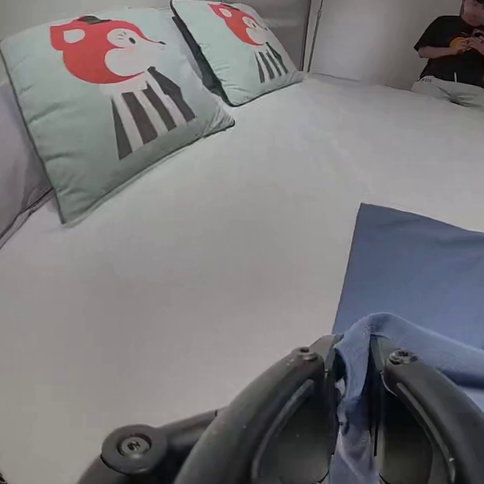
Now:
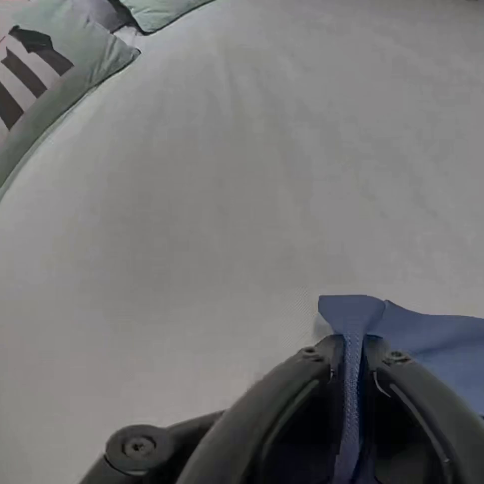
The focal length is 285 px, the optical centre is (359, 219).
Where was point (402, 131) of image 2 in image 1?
[418, 205]
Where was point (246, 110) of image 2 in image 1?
[328, 181]
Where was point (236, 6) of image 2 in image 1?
[298, 96]
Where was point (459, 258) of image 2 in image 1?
[445, 267]
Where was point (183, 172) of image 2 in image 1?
[295, 208]
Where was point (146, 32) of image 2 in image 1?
[232, 104]
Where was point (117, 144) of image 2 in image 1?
[239, 182]
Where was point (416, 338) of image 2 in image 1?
[423, 295]
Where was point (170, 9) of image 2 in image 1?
[251, 90]
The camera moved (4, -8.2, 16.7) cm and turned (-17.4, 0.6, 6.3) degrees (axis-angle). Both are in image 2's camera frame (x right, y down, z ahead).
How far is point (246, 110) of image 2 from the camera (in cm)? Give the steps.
In image 1: (328, 181)
Lens distortion: too large to triangulate
Depth ≈ 24.5 cm
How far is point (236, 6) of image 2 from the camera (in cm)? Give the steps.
In image 1: (298, 96)
Lens distortion: too large to triangulate
Depth ≈ 49.0 cm
